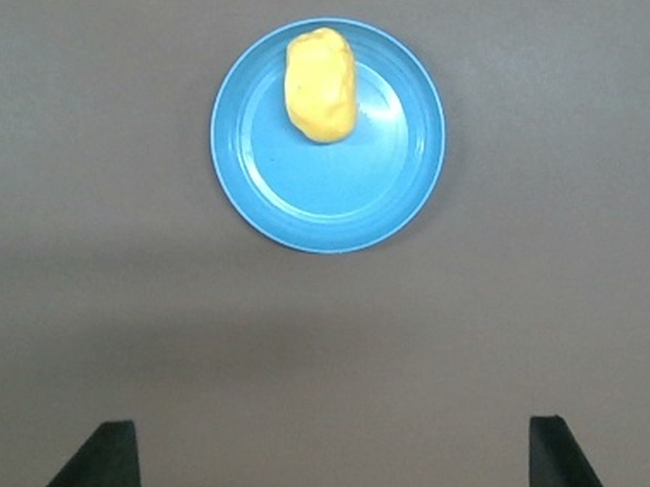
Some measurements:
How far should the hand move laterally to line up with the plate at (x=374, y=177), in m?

It comes to 0.012 metres right.

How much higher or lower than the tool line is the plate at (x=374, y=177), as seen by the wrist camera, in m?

0.020 metres up in the tool frame.

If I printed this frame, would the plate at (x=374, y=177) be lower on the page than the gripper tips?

No.

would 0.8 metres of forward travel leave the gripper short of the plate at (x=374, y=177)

No

